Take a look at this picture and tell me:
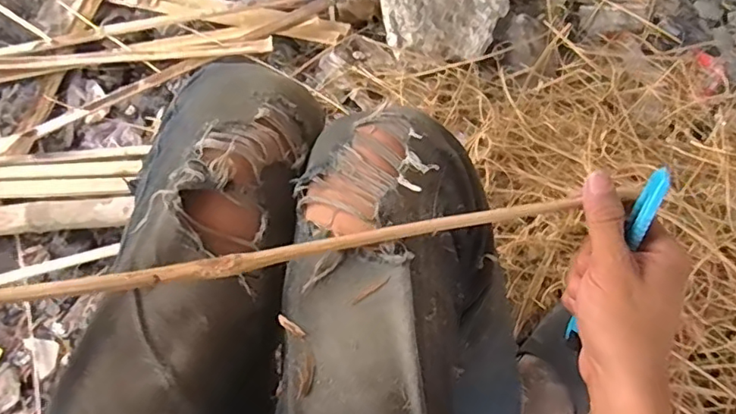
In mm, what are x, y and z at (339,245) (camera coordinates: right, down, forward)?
(-18, 24, 358)

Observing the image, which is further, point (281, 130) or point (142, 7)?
point (142, 7)

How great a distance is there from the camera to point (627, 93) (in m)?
0.888

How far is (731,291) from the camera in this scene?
2.432 ft

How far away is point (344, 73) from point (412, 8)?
0.488ft

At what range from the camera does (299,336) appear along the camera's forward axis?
380 mm

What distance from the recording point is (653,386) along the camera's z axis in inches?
12.10

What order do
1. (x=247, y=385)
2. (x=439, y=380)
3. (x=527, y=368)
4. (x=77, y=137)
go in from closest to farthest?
1. (x=439, y=380)
2. (x=247, y=385)
3. (x=527, y=368)
4. (x=77, y=137)

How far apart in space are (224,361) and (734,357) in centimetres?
67.6

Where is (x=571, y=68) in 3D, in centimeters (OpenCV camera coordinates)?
(34.1, -23.2, 89.9)

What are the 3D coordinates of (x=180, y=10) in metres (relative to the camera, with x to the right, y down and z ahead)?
(-0.316, -0.334, 0.967)

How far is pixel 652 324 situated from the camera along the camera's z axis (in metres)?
0.313

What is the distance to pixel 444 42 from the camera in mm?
897

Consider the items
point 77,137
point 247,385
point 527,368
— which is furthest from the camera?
point 77,137

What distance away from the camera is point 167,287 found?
1.266 ft

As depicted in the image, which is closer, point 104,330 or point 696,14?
point 104,330

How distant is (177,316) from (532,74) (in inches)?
27.86

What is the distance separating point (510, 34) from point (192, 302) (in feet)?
2.374

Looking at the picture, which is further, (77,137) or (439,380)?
(77,137)

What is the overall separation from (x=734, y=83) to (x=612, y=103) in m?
0.238

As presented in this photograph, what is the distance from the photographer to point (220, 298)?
1.296ft

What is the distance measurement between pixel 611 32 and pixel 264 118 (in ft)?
2.569

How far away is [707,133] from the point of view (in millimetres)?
857
